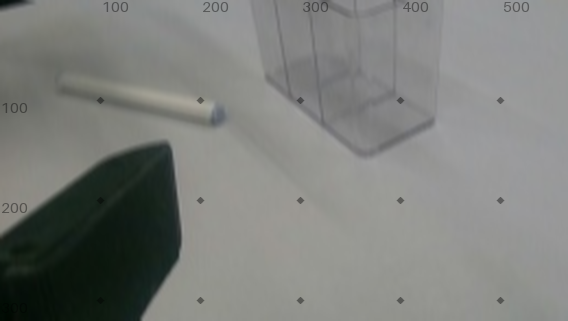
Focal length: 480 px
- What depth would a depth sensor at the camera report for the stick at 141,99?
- Along the camera's viewing axis, the stick at 141,99 is 33 cm out.
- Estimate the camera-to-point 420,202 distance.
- The range from the camera to point 420,202 is 24 cm.
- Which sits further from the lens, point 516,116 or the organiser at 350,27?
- Between the organiser at 350,27 and point 516,116, the more distant from the lens is point 516,116.
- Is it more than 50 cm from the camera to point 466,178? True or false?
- False
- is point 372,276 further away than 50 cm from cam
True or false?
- False
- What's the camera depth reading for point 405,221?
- Seen from the camera, point 405,221 lies at a depth of 23 cm.
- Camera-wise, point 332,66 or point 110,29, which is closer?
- Depth-wise, of point 332,66 and point 110,29, the nearer is point 332,66.
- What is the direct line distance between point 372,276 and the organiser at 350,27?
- The distance from point 372,276 to the organiser at 350,27 is 11 cm.
